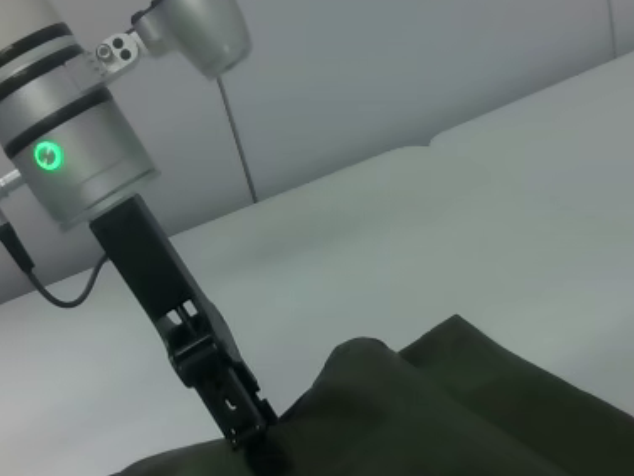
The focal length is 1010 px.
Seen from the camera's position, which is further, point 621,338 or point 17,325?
point 17,325

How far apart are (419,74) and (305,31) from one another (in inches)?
4.69

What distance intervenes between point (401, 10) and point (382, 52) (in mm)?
39

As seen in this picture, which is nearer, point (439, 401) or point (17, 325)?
point (439, 401)

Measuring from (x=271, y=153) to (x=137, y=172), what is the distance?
44.0 centimetres

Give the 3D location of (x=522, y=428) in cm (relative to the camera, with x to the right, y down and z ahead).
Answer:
(10.2, 9.4, 50.4)

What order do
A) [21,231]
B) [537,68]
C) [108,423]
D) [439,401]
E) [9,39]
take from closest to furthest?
[9,39] < [439,401] < [108,423] < [21,231] < [537,68]

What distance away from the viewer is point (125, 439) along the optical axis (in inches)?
23.40

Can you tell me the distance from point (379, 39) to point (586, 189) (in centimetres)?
25.2

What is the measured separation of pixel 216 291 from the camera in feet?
2.443

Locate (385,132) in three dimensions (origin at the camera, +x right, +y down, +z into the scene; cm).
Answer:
(6.3, -9.7, 93.1)

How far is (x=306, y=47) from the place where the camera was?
2.879 ft

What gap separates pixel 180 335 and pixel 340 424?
0.356 ft

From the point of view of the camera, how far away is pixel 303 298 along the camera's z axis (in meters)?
0.701

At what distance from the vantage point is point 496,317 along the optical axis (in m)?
0.613

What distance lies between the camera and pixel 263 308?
0.703 metres

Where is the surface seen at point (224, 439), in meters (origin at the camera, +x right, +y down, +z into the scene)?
(-0.050, 0.110, 0.550)

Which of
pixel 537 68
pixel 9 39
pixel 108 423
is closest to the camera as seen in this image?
pixel 9 39

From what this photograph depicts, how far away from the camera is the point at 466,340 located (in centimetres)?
58.6

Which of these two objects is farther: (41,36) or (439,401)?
(439,401)

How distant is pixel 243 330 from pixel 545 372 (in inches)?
8.66

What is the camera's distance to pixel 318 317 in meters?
0.670

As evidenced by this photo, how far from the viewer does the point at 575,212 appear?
2.339 ft
